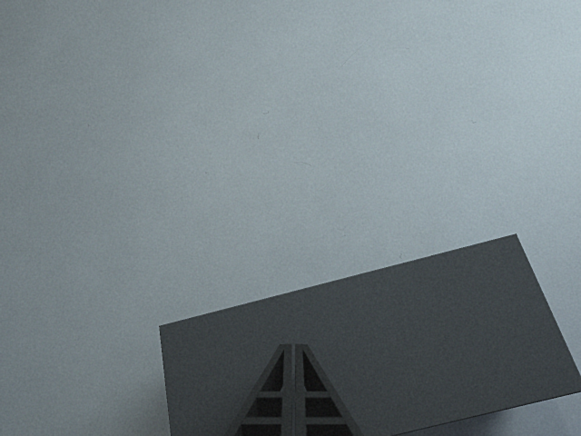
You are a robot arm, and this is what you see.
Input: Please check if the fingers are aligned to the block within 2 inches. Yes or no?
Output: yes
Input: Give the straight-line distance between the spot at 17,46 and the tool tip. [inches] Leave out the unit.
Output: 10.1
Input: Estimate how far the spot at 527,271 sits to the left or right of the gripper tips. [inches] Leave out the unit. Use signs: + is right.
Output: 2.6
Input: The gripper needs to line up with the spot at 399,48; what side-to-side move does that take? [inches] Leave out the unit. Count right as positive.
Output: 2.1
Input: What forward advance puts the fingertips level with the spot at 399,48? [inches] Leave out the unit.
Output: 5.0
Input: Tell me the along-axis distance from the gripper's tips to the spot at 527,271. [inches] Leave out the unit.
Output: 0.4
